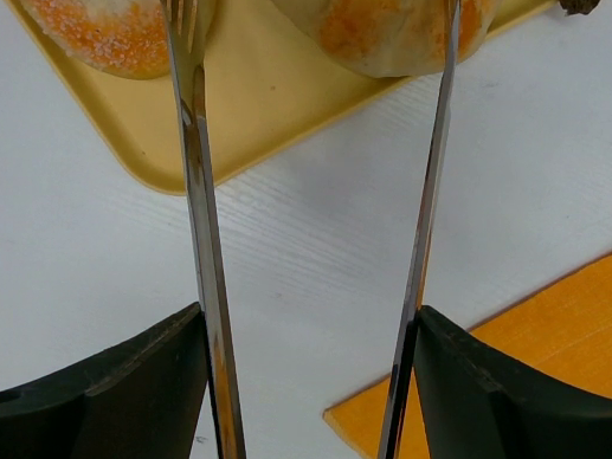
- if the gripper stays where it is, does the sugared doughnut at pixel 87,21 have to go left to line up with it? Yes or no?
- no
- For reaching the yellow tray at pixel 264,98, does the sugared doughnut at pixel 87,21 go up or down in the picture?
- down
- Measured directly from the gripper's fingertips, is the round bun at pixel 377,15 at most 29 centimeters away? Yes or no?
- yes
- When the round bun at pixel 377,15 is moved to the yellow tray at pixel 264,98, does it go right or left in the photo?
- left
- Does the gripper overshoot the sugared doughnut at pixel 87,21 with its fingertips when it advances 5 centimeters in its pointing direction? Yes or no?
- no
